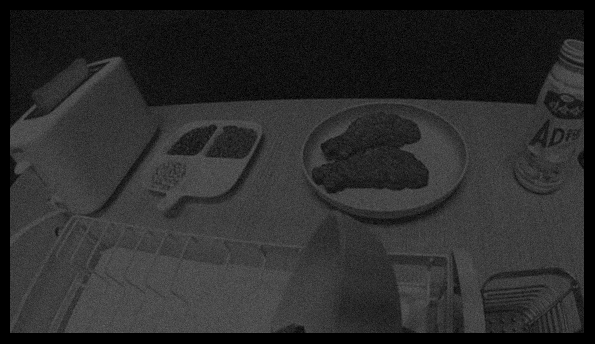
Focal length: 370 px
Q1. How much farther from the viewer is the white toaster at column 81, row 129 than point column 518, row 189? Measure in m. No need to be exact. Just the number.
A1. 0.09

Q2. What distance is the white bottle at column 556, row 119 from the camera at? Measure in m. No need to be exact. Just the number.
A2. 0.28

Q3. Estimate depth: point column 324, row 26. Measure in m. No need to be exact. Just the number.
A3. 0.54

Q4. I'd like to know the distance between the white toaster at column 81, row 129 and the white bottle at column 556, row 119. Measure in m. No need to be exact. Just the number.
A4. 0.58

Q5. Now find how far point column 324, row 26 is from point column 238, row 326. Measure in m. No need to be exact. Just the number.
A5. 0.50

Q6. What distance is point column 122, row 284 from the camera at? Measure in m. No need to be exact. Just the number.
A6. 0.38

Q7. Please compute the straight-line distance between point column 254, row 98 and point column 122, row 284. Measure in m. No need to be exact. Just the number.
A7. 0.45

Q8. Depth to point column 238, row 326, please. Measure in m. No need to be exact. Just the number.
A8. 0.32

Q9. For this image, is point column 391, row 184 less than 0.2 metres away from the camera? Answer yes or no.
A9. no

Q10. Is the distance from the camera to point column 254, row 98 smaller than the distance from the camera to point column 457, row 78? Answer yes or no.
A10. no

